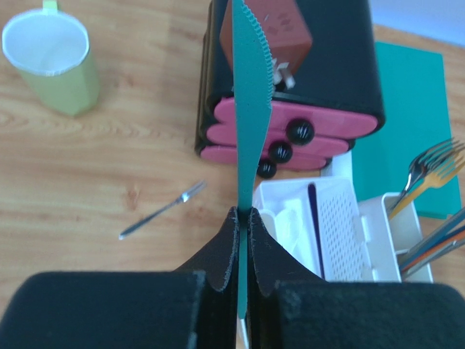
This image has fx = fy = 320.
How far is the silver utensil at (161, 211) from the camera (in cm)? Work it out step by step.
Physical size ≈ 13.4 cm
Edges: (119, 239), (206, 183)
Size in pixels = √((206 − 119)² + (239 − 183)²) = 103 px
Depth = focal length × physical size / size in pixels = 320 × 13.4 / 103 = 41.6 cm
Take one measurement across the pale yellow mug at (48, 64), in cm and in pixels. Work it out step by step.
Physical size ≈ 8.6 cm
Edges: (26, 83), (88, 33)
Size in pixels = √((88 − 26)² + (83 − 33)²) = 80 px
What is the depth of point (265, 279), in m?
0.073
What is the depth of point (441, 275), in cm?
49.7
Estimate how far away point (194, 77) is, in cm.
49.7
